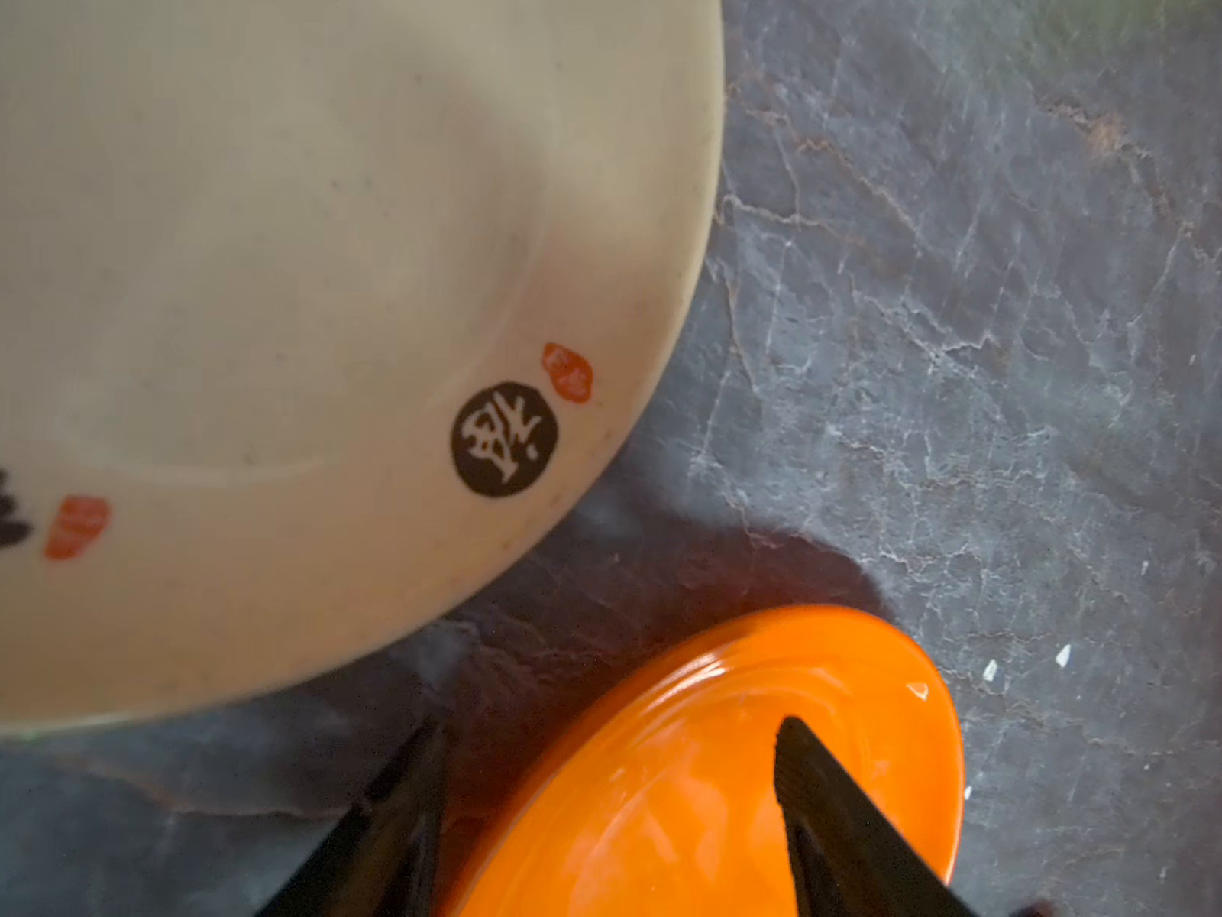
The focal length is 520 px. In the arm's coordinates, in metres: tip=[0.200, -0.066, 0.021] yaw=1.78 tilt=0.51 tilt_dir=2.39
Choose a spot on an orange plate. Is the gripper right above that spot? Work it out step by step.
Orange plate: at (719, 778)
Spot straight below the gripper: (576, 703)
Gap right in the picture ≈ 0.030 m
Gap up in the picture ≈ -0.020 m
Picture right, in the arm's axes = (cos(yaw), sin(yaw)) = (cos(1.78), sin(1.78)) = (-0.208, 0.978)
Picture up, in the arm's axes = (-sin(yaw), cos(yaw)) = (-0.978, -0.208)
Move = gap right × picture right + gap up × picture up = 0.030 × (-0.208, 0.978) + (-0.020) × (-0.978, -0.208) = (0.013, 0.033) m
New position = tip + move = (0.200, -0.066) + (0.013, 0.033) = (0.213, -0.033) m
Distance to move = √(0.013² + 0.033²) = 0.035 m
Lined up (within 0.02 m)? 0.035 ≥ 0.02, so no
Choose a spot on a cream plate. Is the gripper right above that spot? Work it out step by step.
Cream plate: at (200, 278)
Spot straight below the gripper: (576, 703)
Gap right in the picture ≈ -0.054 m
Gap up in the picture ≈ 0.076 m
Picture right, in the arm's axes = (cos(yaw), sin(yaw)) = (cos(1.78), sin(1.78)) = (-0.208, 0.978)
Picture up, in the arm's axes = (-sin(yaw), cos(yaw)) = (-0.978, -0.208)
Move = gap right × picture right + gap up × picture up = -0.054 × (-0.208, 0.978) + 0.076 × (-0.978, -0.208) = (-0.063, -0.069) m
New position = tip + move = (0.200, -0.066) + (-0.063, -0.069) = (0.137, -0.135) m
Distance to move = √((-0.063)² + (-0.069)²) = 0.093 m
Lined up (within 0.02 m)? 0.093 ≥ 0.02, so no
